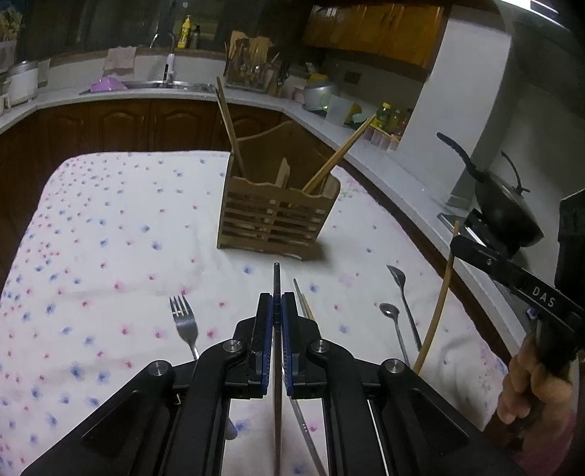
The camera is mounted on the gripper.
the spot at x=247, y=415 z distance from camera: 18 centimetres.
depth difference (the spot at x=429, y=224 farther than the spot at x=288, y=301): 43 centimetres.
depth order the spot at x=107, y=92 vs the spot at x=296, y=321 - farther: The spot at x=107, y=92.
